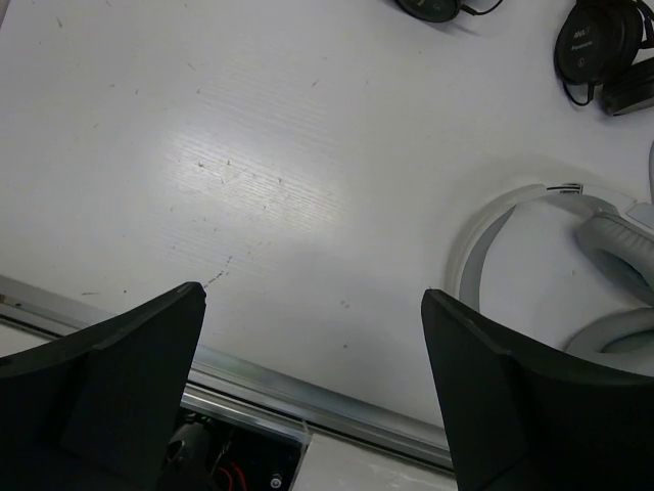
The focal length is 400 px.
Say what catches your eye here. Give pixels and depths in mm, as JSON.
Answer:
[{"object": "wide headband", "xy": [480, 246], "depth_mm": 391}]

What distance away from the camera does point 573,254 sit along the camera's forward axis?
1.298 ft

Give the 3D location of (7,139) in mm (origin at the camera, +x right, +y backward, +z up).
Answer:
(-296, -368, 102)

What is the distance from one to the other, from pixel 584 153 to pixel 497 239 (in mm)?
122

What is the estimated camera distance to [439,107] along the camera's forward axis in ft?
1.267

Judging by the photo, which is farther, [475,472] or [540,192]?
[540,192]

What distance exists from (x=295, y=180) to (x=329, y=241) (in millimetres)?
66

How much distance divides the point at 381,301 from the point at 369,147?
14.8 cm

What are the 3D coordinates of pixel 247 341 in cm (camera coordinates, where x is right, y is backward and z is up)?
(-7.6, -38.4, -8.8)

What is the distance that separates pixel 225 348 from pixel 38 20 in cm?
34.9

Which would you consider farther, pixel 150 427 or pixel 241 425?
pixel 241 425

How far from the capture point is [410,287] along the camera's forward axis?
39.0cm

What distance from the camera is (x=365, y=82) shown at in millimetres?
382

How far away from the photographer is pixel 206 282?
38.1 centimetres

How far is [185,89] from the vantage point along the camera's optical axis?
14.75 inches

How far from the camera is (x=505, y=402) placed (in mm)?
79

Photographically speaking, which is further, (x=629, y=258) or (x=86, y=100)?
(x=86, y=100)

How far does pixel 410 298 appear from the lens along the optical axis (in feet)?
1.279
